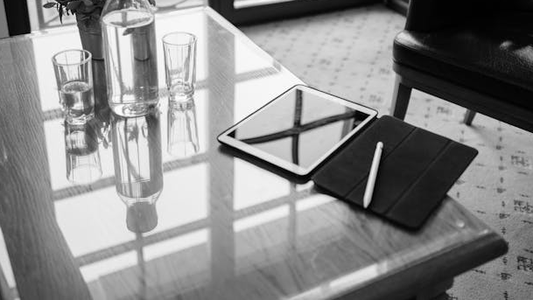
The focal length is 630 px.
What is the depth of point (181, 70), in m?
1.223
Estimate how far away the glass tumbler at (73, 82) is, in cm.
114.8
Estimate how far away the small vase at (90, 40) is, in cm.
131.4
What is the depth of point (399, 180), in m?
1.009
